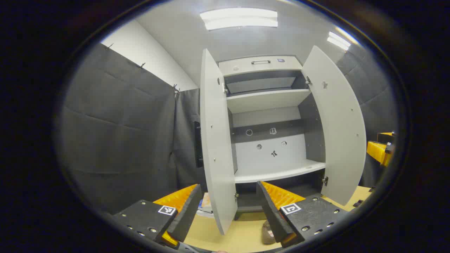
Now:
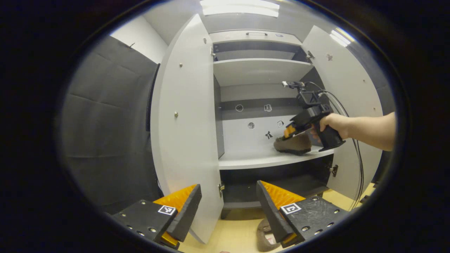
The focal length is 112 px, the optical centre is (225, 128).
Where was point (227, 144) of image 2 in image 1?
[241, 162]
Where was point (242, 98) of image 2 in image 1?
[251, 124]
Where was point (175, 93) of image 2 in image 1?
[212, 148]
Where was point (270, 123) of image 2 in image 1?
[275, 144]
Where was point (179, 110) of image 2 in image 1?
[215, 156]
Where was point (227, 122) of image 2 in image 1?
[240, 145]
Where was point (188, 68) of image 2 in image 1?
[214, 124]
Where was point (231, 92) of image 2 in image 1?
[242, 118]
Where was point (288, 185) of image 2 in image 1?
hidden
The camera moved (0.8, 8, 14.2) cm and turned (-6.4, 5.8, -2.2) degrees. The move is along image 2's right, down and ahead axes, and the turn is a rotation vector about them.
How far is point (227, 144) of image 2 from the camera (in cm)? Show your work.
Same point in image 1: (241, 162)
Lens distortion: too large to triangulate
Depth by eye ≈ 59.5 cm
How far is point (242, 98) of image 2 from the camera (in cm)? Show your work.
Same point in image 1: (251, 124)
Lens distortion: too large to triangulate
Depth by eye ≈ 60.1 cm
